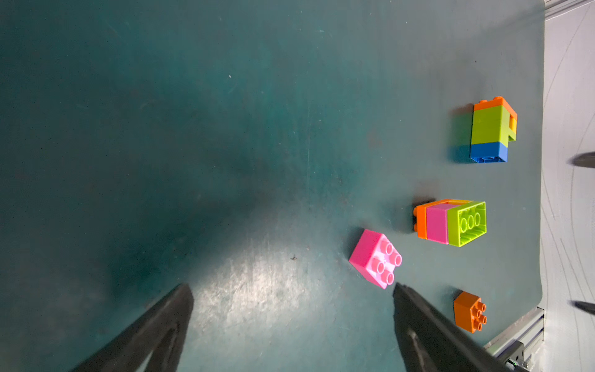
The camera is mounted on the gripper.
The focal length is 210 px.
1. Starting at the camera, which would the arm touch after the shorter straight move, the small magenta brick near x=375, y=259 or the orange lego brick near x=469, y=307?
the small magenta brick
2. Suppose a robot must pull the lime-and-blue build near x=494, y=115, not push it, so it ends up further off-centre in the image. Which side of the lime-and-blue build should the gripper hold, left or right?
right
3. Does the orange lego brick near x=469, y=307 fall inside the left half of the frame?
no
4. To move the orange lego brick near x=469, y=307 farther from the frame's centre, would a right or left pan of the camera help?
left
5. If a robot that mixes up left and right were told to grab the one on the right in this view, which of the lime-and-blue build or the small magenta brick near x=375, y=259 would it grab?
the small magenta brick
